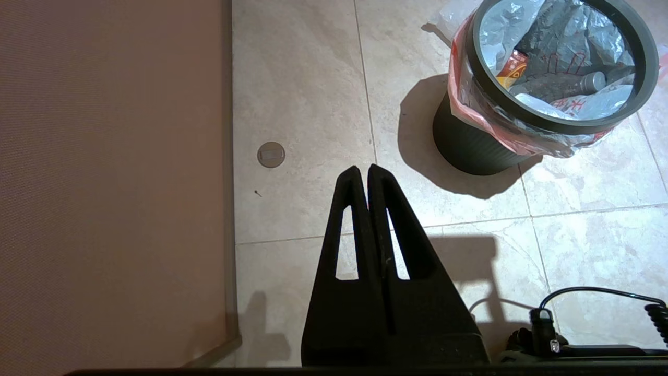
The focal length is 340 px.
nearer of the full trash bag near 501,31 and the round black bin near 469,149 ... the full trash bag
sensor-to-pixel 307,253 distance ... 668 millimetres
front-most of pixel 187,17, pixel 596,208 ... pixel 187,17
